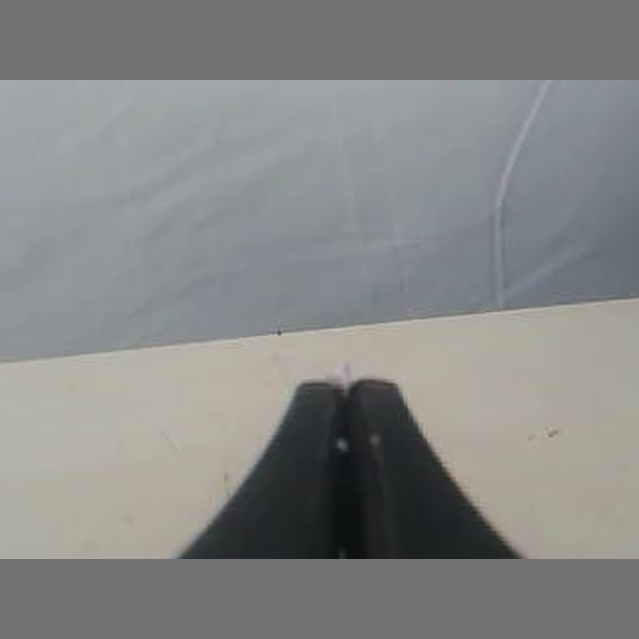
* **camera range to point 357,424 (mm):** 103
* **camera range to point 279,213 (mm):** 854
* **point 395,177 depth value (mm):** 834
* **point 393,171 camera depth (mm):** 832
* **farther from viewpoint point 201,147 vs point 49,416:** point 201,147
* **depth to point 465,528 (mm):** 84
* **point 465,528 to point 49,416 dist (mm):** 601
